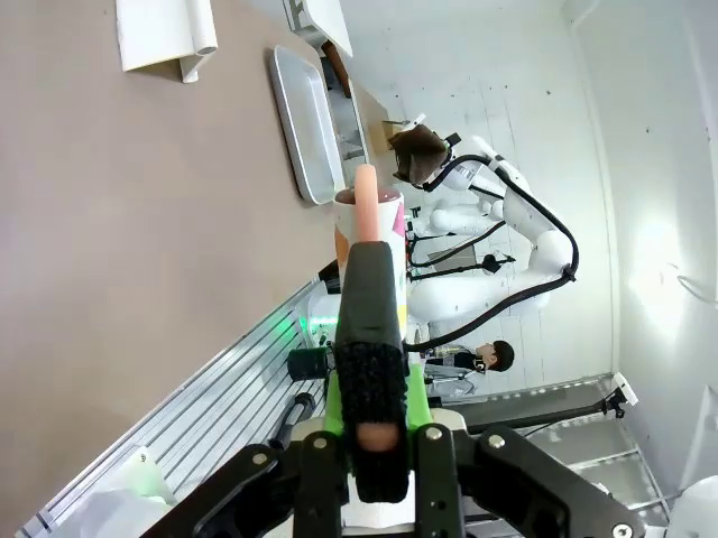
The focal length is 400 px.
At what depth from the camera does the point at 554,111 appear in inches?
123.77

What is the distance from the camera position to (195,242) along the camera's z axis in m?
0.460

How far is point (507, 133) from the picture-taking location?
3.292 meters

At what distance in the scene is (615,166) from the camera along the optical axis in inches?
114.41

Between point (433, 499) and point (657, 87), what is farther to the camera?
point (657, 87)

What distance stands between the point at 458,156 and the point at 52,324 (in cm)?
104.8

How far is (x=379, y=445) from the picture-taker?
11.3 centimetres

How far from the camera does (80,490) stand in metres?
0.335

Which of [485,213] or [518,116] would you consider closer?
[485,213]

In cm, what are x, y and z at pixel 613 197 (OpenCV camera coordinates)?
(220.8, -82.3, 310.4)

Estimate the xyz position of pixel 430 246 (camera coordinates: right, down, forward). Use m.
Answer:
(0.398, -0.273, 2.492)

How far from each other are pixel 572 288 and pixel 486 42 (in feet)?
8.005

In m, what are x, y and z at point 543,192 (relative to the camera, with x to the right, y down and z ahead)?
(1.600, -0.881, 3.352)

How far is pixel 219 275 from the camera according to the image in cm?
49.9

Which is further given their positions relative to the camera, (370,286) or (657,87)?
(657,87)

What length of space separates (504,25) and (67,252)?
3.943 meters

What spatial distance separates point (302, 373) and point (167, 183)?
630mm

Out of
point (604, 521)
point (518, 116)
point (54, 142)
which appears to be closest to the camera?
point (604, 521)

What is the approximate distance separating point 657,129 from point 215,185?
2797 millimetres

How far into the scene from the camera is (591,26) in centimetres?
248.6

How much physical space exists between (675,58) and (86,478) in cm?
287.5

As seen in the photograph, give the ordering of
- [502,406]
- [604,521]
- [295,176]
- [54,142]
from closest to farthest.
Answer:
1. [604,521]
2. [54,142]
3. [295,176]
4. [502,406]

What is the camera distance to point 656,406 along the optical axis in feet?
8.455
